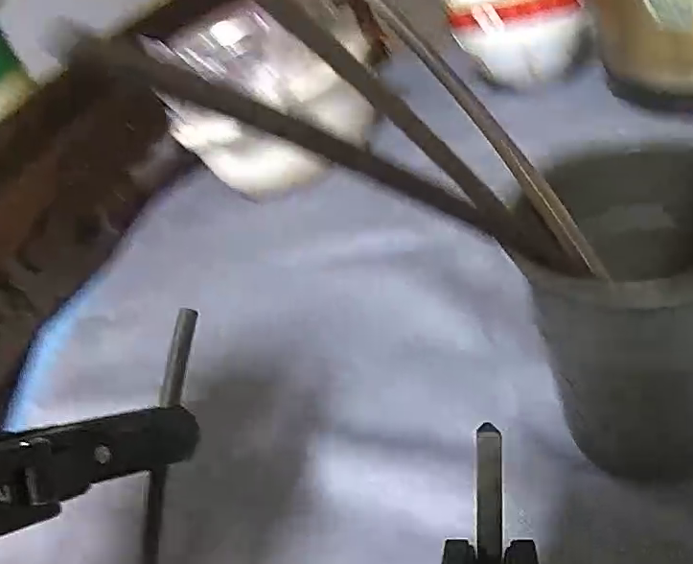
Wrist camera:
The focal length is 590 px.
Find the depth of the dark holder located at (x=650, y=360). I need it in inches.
The camera sees the dark holder located at (x=650, y=360) at a depth of 5.8 in.

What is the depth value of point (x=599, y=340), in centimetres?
Point (x=599, y=340) has a depth from the camera of 15.0 cm.

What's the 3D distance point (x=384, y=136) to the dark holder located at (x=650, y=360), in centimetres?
The dark holder located at (x=650, y=360) lies at a distance from point (x=384, y=136) of about 40.0 cm.

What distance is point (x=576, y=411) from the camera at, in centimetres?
The z-distance from the camera to point (x=576, y=411) is 18.6 cm.

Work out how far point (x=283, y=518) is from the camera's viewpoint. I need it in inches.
Point (x=283, y=518) lies at roughly 9.9 in from the camera.

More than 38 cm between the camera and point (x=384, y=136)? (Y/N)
Y.

